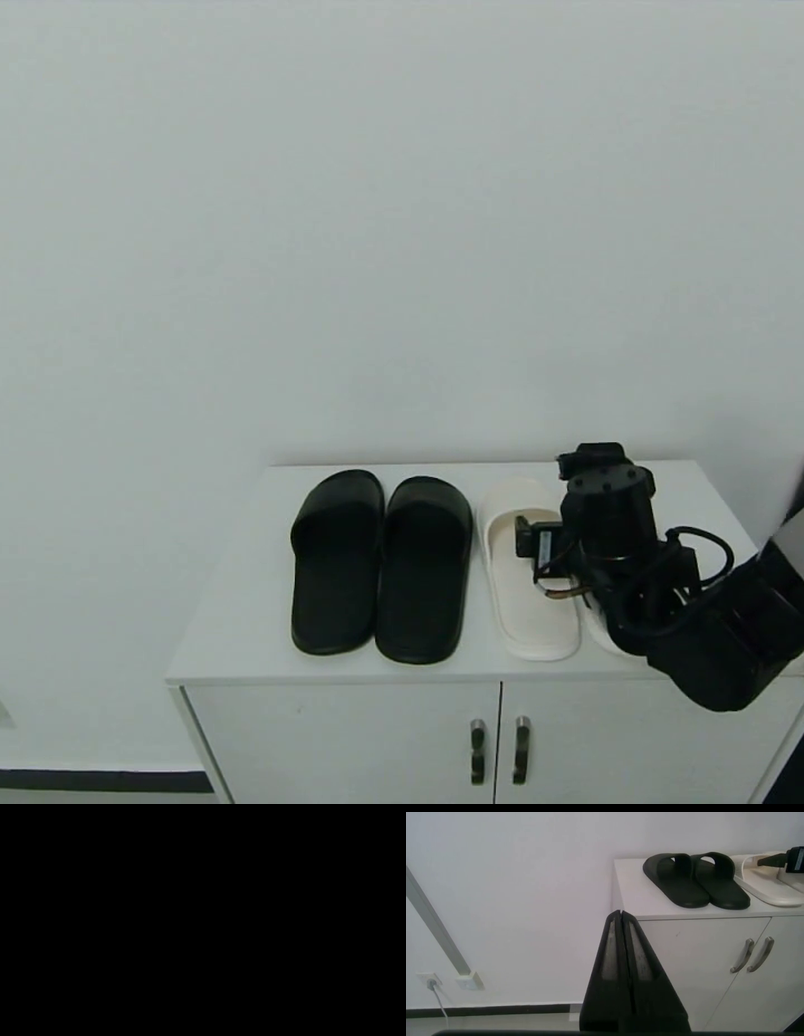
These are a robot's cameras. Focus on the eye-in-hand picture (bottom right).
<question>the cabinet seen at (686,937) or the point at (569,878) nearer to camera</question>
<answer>cabinet seen at (686,937)</answer>
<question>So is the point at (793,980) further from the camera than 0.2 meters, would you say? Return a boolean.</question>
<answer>True</answer>
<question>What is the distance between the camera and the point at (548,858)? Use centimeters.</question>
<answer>44.4</answer>
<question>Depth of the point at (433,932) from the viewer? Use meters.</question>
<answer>0.522</answer>
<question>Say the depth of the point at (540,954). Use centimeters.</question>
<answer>60.7</answer>
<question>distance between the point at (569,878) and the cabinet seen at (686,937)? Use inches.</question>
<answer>11.8</answer>
